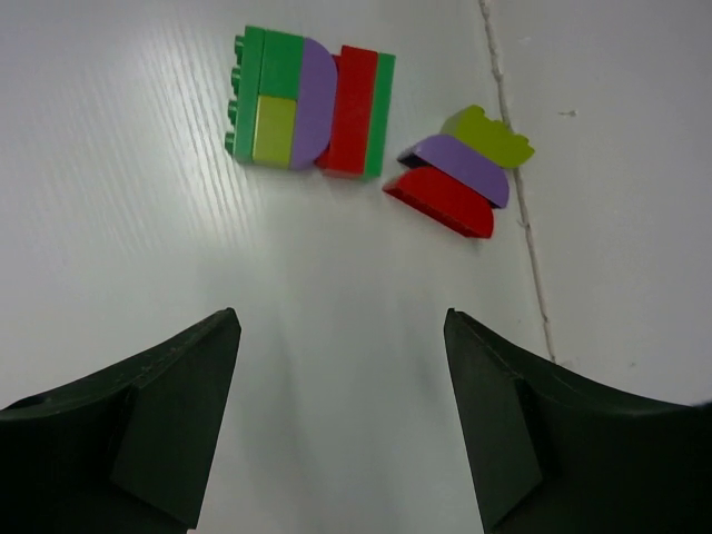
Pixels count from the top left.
### If a vertical line swept across the image from left to right, which would it hit last: the green brick @ <280, 58> or the red lego @ <428, 189>?
[A] the red lego
[B] the green brick
[A] the red lego

### If a sideways scanning beam hits the red lego @ <428, 189> after the green brick @ <280, 58>, is it travelling toward the left or right?
[A] right
[B] left
[A] right

### In top-left-origin pixel coordinates, would checking whether the y of the green brick @ <280, 58> exceeds the y of the red lego @ <428, 189> return true?
[A] yes
[B] no
[B] no

